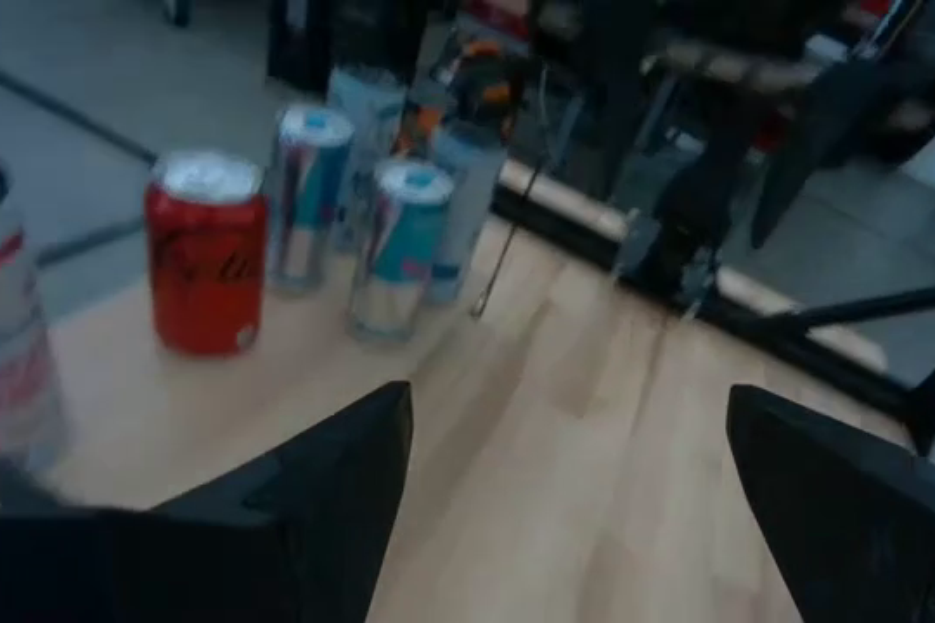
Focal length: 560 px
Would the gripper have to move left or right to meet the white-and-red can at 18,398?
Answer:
left
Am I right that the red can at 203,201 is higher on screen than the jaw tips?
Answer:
yes
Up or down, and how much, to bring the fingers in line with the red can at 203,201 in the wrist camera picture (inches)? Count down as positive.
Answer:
-0.4
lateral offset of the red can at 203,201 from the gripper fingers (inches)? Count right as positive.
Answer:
-7.5
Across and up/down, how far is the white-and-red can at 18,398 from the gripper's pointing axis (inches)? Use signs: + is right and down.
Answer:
(-9.6, 2.6)
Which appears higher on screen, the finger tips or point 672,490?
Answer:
the finger tips
